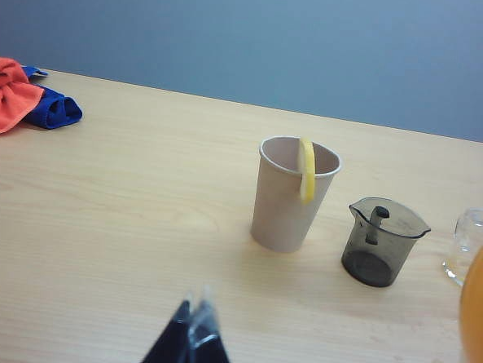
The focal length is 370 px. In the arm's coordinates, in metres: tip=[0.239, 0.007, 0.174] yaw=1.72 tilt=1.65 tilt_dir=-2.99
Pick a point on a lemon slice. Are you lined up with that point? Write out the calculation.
Lemon slice: pixel (308, 170)
Spot straight below the gripper: below the image
Gap right in the image ≈ 0.071 m
Gap up in the image ≈ 0.174 m
Image right, in the arm's axes = (cos(yaw), sin(yaw)) = (cos(1.72), sin(1.72)) = (-0.149, 0.989)
Image up, in the arm's axes = (-sin(yaw), cos(yaw)) = (-0.989, -0.149)
Move = gap right × image right + gap up × image up = 0.071 × (-0.149, 0.989) + 0.174 × (-0.989, -0.149) = (-0.183, 0.044) m
Target = tip + move = (0.239, 0.007) + (-0.183, 0.044) = (0.056, 0.051) m
Distance to move = √((-0.183)² + 0.044²) = 0.188 m
Lined up (within 0.02 m)? 0.188 ≥ 0.02, so no
